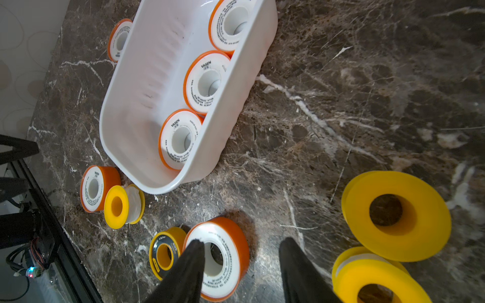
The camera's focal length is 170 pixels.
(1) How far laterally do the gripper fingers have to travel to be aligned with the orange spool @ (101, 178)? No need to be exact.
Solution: Left by 23 cm
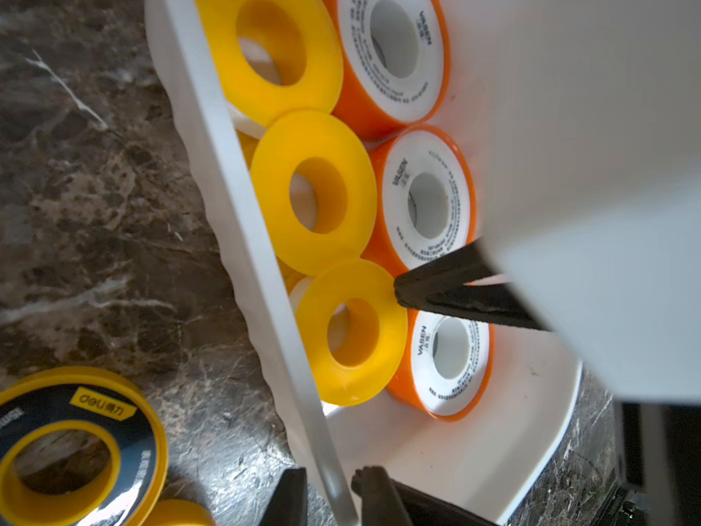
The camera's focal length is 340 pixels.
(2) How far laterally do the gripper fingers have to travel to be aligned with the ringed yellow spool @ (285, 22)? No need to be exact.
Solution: Left by 2 cm
